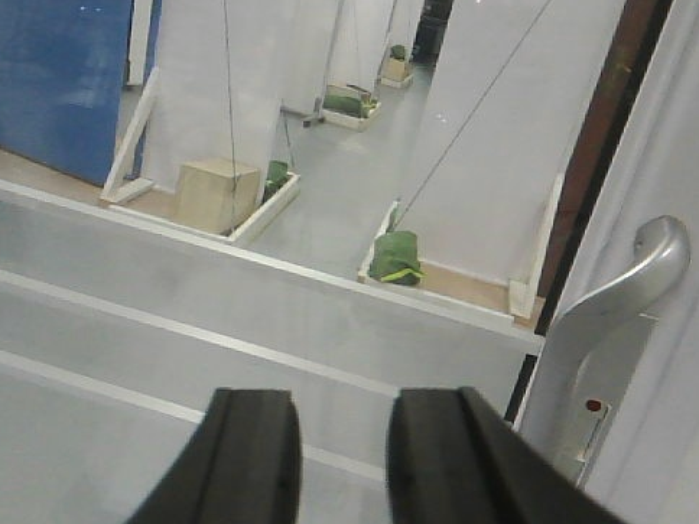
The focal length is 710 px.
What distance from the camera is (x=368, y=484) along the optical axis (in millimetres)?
518

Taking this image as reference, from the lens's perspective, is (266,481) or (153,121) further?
(153,121)

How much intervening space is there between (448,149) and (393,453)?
0.34 metres

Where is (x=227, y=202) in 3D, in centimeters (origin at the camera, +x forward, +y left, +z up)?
(46.5, 8.0, 3.9)

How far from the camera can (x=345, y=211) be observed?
1.487 feet

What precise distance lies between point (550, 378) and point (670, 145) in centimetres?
14.4

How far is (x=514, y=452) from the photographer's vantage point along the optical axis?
9.7 centimetres

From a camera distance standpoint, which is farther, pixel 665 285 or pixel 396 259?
pixel 396 259

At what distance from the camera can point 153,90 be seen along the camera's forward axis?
17.75 inches

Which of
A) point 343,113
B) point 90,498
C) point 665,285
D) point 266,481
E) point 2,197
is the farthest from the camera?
point 90,498

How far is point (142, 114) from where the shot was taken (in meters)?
0.46

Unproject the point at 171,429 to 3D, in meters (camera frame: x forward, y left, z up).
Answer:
(0.531, 0.132, -0.124)

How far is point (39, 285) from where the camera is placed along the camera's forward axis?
0.51 meters

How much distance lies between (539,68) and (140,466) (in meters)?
0.40

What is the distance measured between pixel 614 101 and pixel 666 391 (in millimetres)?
179

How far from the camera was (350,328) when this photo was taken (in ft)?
1.57

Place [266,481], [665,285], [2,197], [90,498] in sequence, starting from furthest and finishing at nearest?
[90,498], [2,197], [665,285], [266,481]

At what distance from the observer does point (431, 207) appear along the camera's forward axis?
1.458 feet

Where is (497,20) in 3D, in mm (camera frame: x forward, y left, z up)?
(409, -85, 138)

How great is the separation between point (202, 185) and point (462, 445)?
1.274ft

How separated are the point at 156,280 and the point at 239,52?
16.4 cm

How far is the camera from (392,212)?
449 mm

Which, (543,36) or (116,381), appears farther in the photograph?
(116,381)
